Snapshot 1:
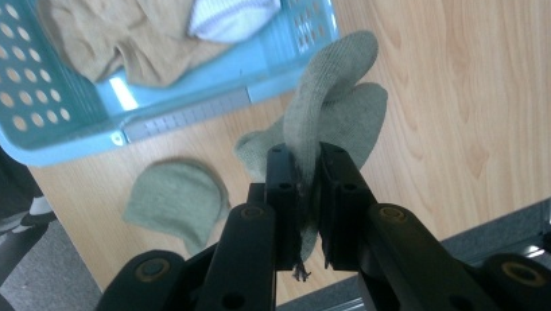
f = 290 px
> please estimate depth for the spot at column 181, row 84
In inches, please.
Roughly 9.8 in.
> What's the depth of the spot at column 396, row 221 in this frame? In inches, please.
Roughly 2.7 in.
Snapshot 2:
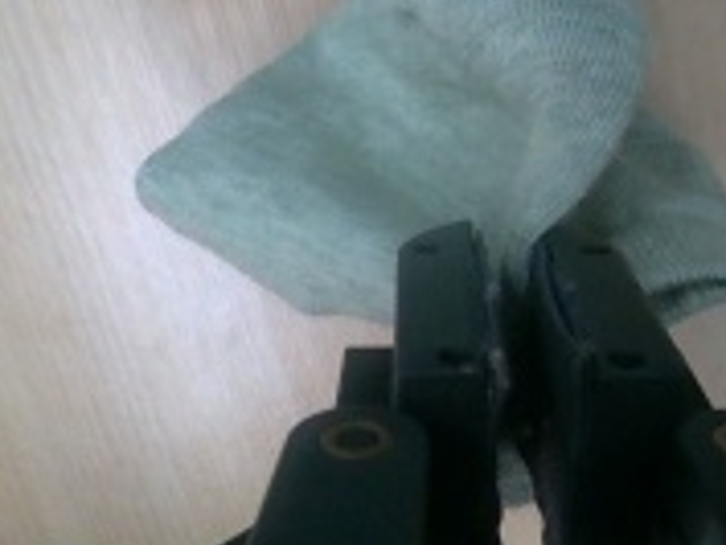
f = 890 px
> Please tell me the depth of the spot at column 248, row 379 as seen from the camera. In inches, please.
Roughly 7.4 in.
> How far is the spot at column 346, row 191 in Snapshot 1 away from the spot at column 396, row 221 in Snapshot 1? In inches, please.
Roughly 0.5 in.
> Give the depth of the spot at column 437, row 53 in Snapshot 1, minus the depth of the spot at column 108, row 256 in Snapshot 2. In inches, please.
3.9 in.
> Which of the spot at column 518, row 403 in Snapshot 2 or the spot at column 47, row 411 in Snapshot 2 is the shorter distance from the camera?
The spot at column 518, row 403 in Snapshot 2.
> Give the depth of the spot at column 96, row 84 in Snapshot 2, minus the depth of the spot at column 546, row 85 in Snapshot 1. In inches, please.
-5.4 in.
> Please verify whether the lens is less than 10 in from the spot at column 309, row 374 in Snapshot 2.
Yes.
